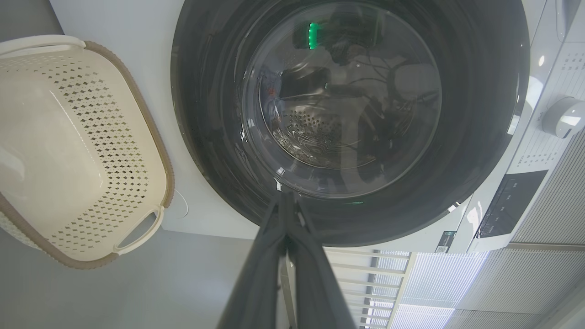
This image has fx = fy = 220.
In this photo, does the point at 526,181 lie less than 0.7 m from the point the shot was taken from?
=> Yes.
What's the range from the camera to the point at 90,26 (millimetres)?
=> 325 mm.
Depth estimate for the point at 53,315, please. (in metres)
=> 0.338 m.
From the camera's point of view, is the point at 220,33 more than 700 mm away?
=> No.
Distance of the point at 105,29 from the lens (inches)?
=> 12.7 in.
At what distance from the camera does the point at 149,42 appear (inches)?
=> 12.8 in.
